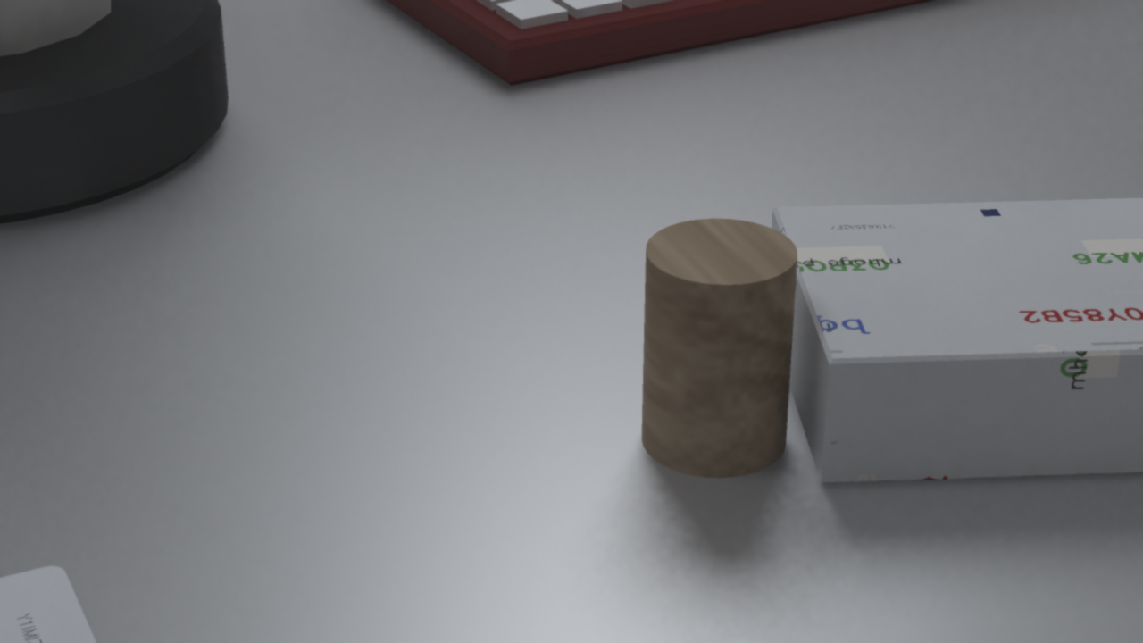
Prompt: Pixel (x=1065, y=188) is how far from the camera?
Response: About 21.0 inches.

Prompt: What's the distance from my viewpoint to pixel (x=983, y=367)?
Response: About 15.6 inches.

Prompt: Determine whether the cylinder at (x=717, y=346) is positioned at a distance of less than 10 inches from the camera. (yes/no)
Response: No.

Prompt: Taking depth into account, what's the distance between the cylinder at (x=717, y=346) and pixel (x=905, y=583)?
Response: About 2.3 inches.

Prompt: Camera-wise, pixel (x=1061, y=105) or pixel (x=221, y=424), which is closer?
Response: Pixel (x=221, y=424).

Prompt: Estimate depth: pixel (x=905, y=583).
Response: About 14.8 inches.

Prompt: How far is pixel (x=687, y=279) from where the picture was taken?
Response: About 15.3 inches.

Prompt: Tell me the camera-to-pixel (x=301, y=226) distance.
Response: About 20.2 inches.

